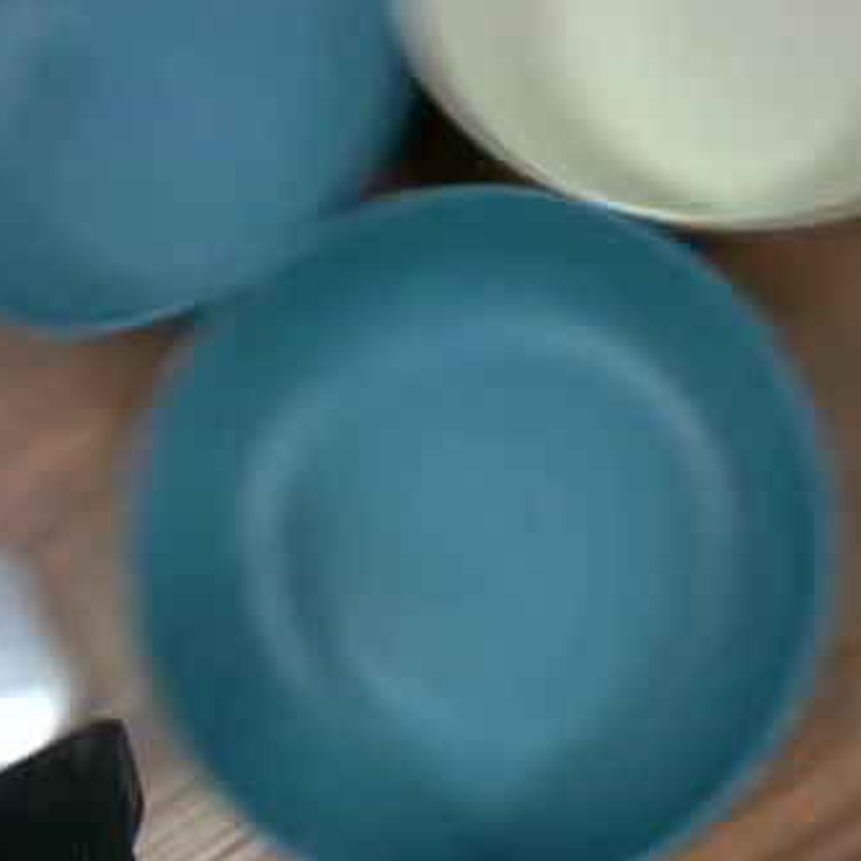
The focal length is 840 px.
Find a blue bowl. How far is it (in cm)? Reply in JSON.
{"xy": [482, 567], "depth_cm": 28.0}
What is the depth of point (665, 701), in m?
0.260
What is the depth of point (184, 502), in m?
0.270
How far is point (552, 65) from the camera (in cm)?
30.5
